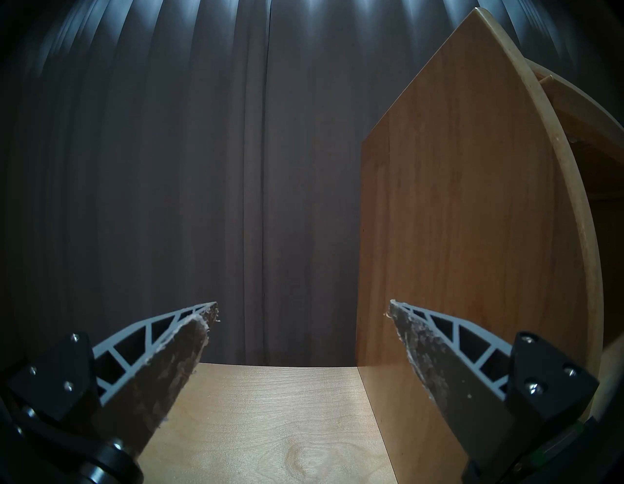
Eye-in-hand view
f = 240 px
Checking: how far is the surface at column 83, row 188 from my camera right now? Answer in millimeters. Maybe 885 millimeters.
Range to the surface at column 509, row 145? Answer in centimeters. Somewhere near 10.1 centimeters.
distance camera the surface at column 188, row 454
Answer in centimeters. 22.4 centimeters or so.
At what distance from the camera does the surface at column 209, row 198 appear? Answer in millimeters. About 911 millimeters.
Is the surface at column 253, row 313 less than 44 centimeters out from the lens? Nope
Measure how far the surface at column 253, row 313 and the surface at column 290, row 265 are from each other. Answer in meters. About 0.244 meters apart.
